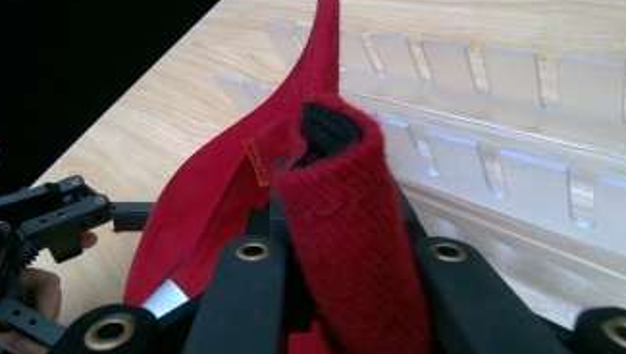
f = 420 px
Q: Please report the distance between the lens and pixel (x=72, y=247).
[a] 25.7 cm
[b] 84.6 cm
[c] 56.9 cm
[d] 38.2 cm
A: [a]
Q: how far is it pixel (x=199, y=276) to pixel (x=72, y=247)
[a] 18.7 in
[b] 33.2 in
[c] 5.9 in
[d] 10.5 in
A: [c]
